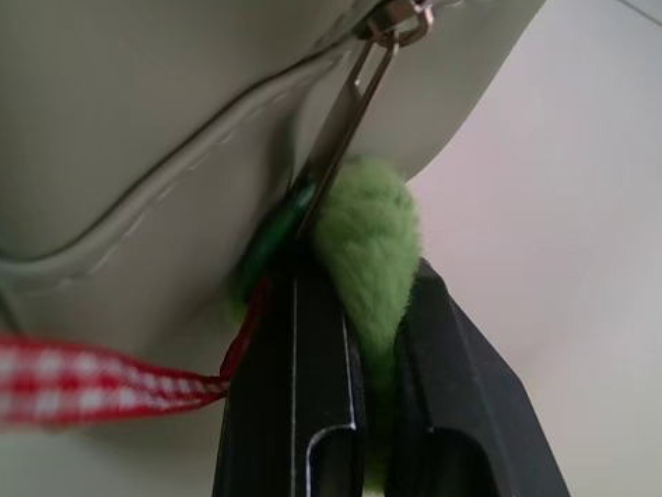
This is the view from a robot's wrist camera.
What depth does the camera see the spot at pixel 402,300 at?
Roughly 69 mm

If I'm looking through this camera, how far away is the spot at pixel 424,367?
Roughly 62 mm

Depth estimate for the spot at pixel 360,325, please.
Roughly 67 mm

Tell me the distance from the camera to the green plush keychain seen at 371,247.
Roughly 72 mm

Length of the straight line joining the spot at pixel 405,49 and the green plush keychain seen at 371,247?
Roughly 27 mm

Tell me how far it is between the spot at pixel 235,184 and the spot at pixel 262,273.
Roughly 16 mm

